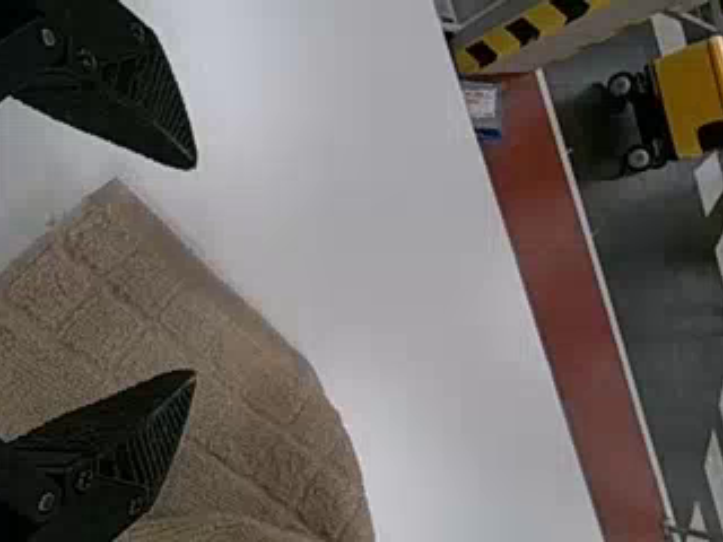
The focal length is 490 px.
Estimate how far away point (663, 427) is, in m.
3.182
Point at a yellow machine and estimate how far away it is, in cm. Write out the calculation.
Position in the image: (683, 95)
Opposite edges: (664, 58), (691, 156)
Size in pixels = √((691 - 664)² + (156 - 58)²) = 102 px
Real size ≈ 69.3 cm
Depth = focal length · real size / size in pixels = 490 · 69.3 / 102 = 332.9 cm
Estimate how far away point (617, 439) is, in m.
2.634
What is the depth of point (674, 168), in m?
4.852
